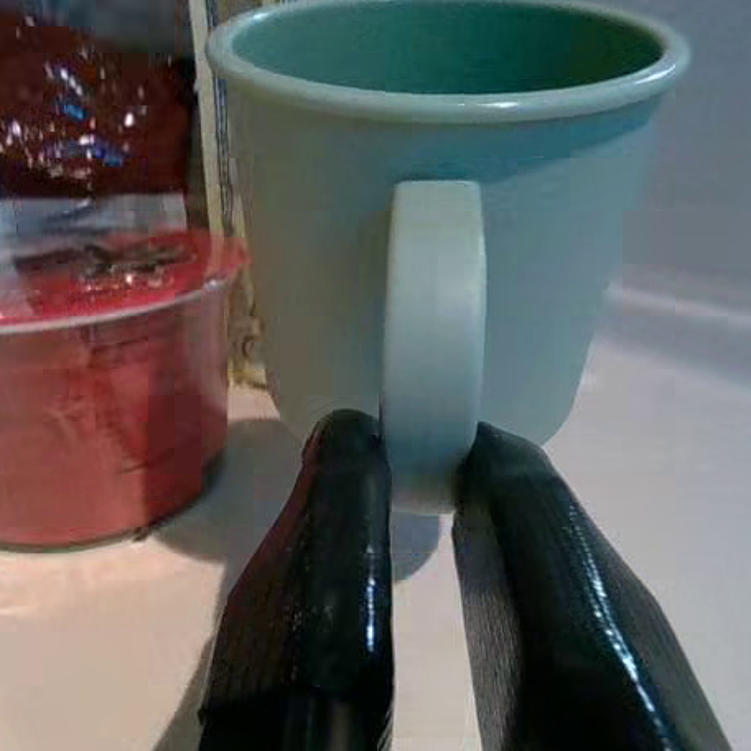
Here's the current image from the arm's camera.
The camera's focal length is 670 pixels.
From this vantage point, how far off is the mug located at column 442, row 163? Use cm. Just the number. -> 10.2
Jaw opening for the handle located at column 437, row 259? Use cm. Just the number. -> 1.3
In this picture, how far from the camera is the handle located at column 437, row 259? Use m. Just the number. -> 0.089
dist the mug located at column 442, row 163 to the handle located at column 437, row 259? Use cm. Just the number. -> 2.2
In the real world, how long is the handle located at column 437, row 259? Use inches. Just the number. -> 1.9
